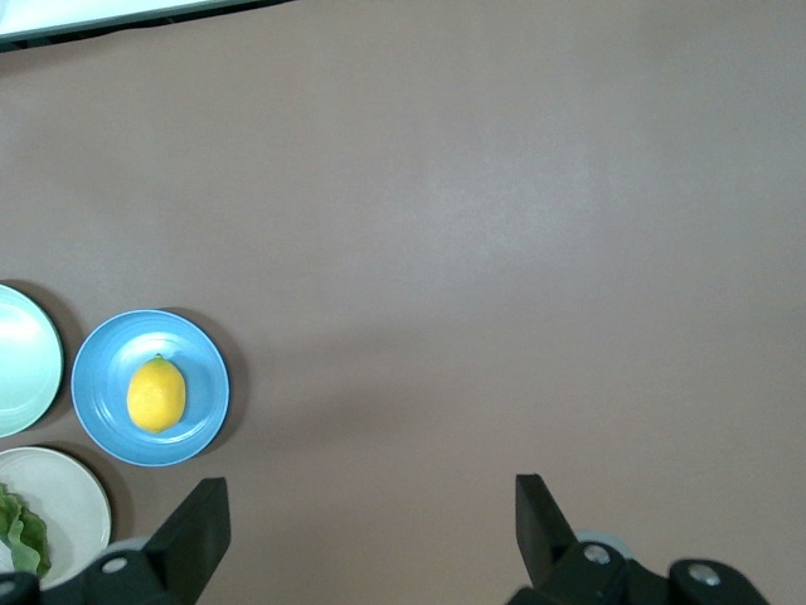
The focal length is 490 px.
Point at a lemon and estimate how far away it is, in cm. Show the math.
Pixel: (155, 400)
Opposite edges: (156, 356), (156, 432)
Span in pixels = 432 - 356 = 76 px
Physical span ≈ 9.1 cm
Distance = focal length · physical span / span in pixels = 490 · 9.1 / 76 = 58.7 cm
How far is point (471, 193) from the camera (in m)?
0.60
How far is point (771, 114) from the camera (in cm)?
58.4
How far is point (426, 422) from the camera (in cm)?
62.1
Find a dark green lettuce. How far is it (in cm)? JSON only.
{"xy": [23, 532], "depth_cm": 61.6}
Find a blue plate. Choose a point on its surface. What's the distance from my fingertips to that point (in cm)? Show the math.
Where the fingertips would meet: pixel (373, 482), depth ≈ 16.4 cm
Blue plate: pixel (132, 337), depth ≈ 61.5 cm
Ahead = object depth - fingertip depth = 61.5 - 16.4 = 45.1 cm
Right of the fingertips ≈ -33.6 cm
Down from the fingertips ≈ -1.8 cm
Total distance = √(ahead² + right² + down²) = √(45.1² + (-33.6)² + (-1.8)²) = 56.3 cm
